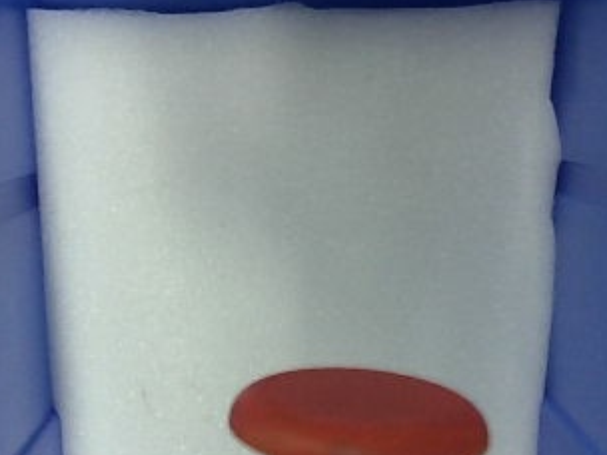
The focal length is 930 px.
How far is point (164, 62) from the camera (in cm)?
30.1
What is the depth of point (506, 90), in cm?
30.3
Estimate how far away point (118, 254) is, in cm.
31.2
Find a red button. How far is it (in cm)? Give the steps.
Pixel: (356, 436)
Edges: (229, 425), (486, 447)
Apparent span = √((486 - 229)² + (447 - 425)²) = 258 px
True span ≈ 4.1 cm
Distance = focal length · true span / apparent span = 930 · 4.1 / 258 = 14.8 cm
